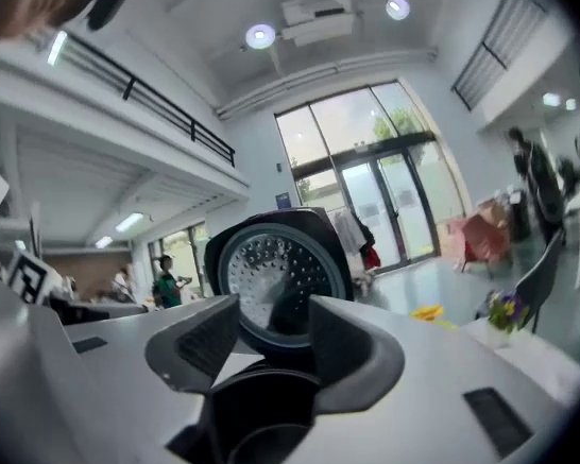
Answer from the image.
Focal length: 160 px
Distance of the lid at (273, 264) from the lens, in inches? About 10.6 inches
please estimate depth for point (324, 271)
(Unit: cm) About 23.4 centimeters
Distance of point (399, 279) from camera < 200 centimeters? No
